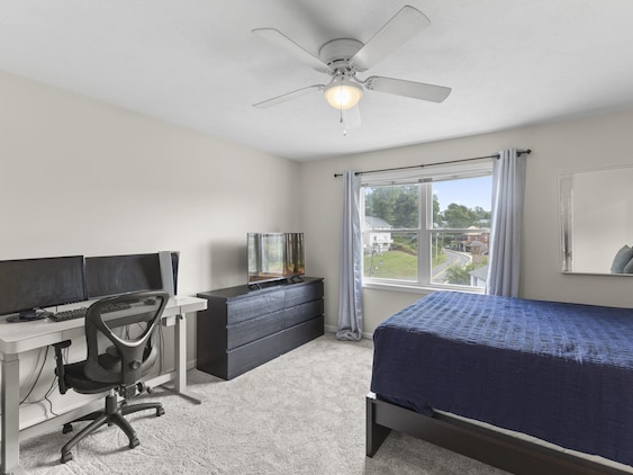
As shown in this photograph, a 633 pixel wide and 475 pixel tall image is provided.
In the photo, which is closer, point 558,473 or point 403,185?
point 558,473

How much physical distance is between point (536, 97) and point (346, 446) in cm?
295

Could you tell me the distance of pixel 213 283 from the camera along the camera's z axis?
3.60 meters

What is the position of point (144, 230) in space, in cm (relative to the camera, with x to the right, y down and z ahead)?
(-157, -7, 300)

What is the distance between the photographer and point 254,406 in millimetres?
2593

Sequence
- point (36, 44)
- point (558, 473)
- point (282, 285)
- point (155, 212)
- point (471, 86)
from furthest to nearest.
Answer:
point (282, 285) → point (155, 212) → point (471, 86) → point (36, 44) → point (558, 473)

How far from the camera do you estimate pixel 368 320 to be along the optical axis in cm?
429

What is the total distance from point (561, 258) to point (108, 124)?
4.29m

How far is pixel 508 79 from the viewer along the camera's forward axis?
224cm

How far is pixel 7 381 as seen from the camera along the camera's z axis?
189 cm

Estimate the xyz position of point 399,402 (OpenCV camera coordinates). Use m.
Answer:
(0.51, 1.01, 1.96)

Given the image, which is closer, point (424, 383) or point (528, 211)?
point (424, 383)

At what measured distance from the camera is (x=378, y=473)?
6.08 feet

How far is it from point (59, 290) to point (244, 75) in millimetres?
2011

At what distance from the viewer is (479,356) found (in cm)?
173

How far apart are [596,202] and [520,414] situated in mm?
2368

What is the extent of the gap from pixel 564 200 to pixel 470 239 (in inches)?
38.0

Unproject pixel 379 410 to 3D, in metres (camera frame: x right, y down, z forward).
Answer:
(0.40, 1.08, 2.00)

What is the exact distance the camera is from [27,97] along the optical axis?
7.69 ft

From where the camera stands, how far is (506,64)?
6.72 feet

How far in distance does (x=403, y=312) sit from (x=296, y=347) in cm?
190

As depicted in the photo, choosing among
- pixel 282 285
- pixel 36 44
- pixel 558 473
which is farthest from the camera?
pixel 282 285

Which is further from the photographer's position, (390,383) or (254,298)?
(254,298)
